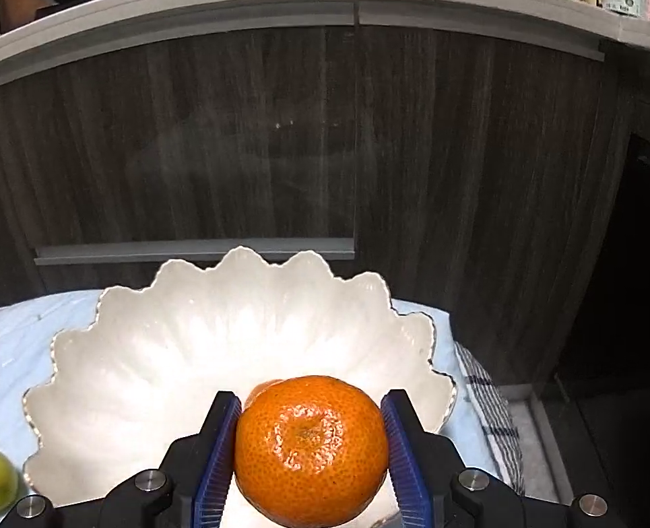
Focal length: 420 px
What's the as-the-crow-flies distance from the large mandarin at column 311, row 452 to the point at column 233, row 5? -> 515 mm
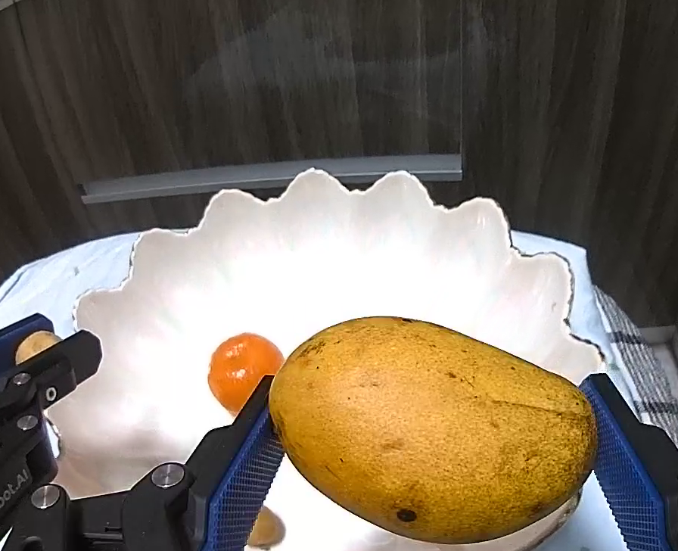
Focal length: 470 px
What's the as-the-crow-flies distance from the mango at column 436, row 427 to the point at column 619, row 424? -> 39 mm
